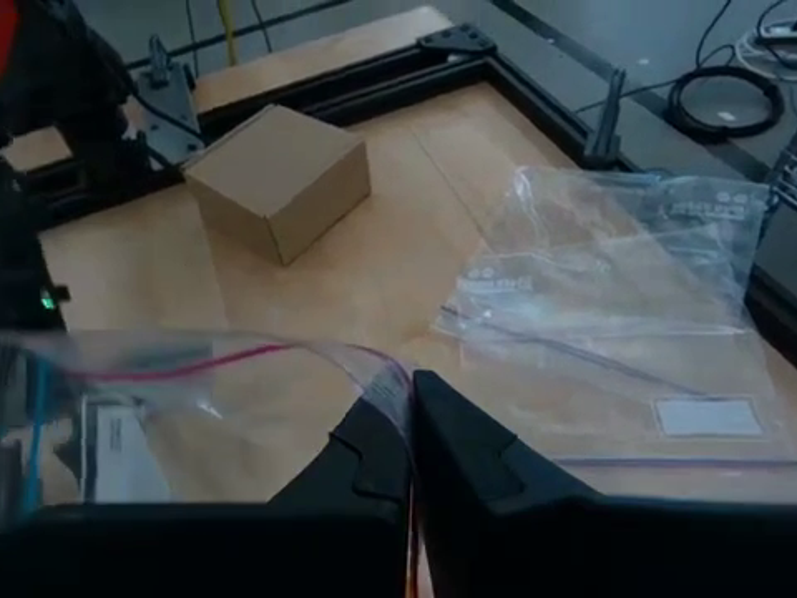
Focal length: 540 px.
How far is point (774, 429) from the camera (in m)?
0.280
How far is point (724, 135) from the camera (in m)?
1.499
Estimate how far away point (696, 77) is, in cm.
164.2
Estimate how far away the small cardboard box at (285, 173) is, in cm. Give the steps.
Actual size ~ 12.4 cm
Edges: (220, 230), (338, 129)
Size in the image = sqrt((338 - 220)**2 + (230 - 129)**2) = 155 px
Depth = focal length * actual size / size in the image = 540 * 12.4 / 155 = 43.2 cm
